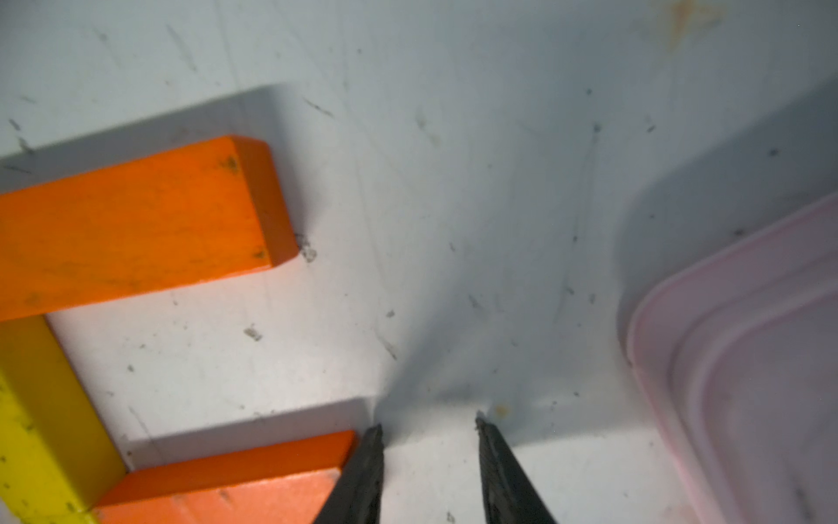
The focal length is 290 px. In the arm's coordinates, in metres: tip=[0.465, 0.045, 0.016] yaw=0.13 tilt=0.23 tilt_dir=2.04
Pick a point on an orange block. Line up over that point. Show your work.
Orange block: at (173, 219)
Going straight down, the gripper lands at: (423, 438)
Gap right in the image ≈ -0.058 m
Gap up in the image ≈ 0.066 m
Image right, in the arm's axes = (cos(yaw), sin(yaw)) = (cos(0.13), sin(0.13)) = (0.992, 0.130)
Image up, in the arm's axes = (-sin(yaw), cos(yaw)) = (-0.130, 0.992)
Move = gap right × image right + gap up × image up = -0.058 × (0.992, 0.130) + 0.066 × (-0.130, 0.992) = (-0.066, 0.058) m
Goal = tip + move = (0.465, 0.045) + (-0.066, 0.058) = (0.399, 0.103) m
Distance to move = √((-0.066)² + 0.058²) = 0.088 m
Already lined up (within 0.02 m)? 0.088 ≥ 0.02, so no
